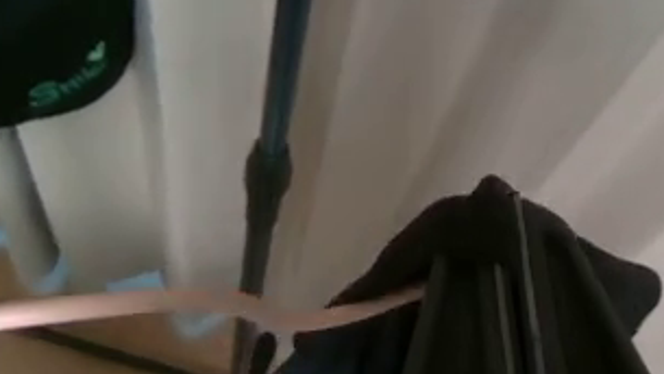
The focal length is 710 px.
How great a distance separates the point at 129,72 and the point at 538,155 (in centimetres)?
46.8

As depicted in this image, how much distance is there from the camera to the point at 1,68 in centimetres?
70.0

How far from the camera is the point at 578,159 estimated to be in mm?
727

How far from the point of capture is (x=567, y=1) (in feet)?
1.959

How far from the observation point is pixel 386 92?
751 mm

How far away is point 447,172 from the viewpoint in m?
0.819

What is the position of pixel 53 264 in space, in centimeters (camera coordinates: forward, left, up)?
(130.1, 47.3, -13.8)

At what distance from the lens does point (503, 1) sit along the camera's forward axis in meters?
0.617

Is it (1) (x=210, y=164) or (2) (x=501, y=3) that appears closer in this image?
(2) (x=501, y=3)

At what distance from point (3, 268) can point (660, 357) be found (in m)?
1.087

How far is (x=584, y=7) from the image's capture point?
59.4cm

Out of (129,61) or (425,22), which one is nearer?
(425,22)

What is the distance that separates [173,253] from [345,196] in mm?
381

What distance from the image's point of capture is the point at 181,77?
0.814 meters

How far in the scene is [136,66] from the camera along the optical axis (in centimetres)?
84.7

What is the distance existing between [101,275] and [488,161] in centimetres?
79.7

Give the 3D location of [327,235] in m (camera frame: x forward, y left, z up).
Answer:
(1.021, 0.002, -0.072)

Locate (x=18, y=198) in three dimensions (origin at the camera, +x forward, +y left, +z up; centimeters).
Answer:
(113.6, 45.7, -2.2)

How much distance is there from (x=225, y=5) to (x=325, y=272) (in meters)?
0.513

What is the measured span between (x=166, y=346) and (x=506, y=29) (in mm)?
867

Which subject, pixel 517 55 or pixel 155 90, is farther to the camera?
pixel 155 90
